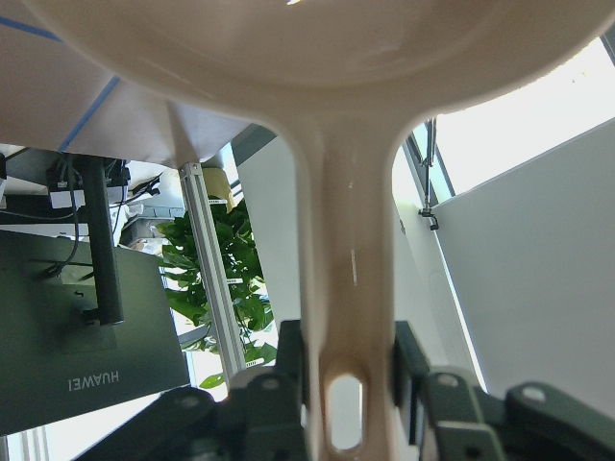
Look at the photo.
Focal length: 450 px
point [54, 320] or point [269, 372] nearer to camera
Answer in a sentence.
Point [269, 372] is the nearer one.
point [15, 88] or point [597, 163] nearer to camera
Answer in a sentence.
Point [15, 88] is the nearer one.
point [56, 120] or point [489, 191] nearer to camera
Answer in a sentence.
Point [56, 120] is the nearer one.
So how far away from us is point [466, 393] in this picture? Tell me briefly.
Around 10.3 centimetres.
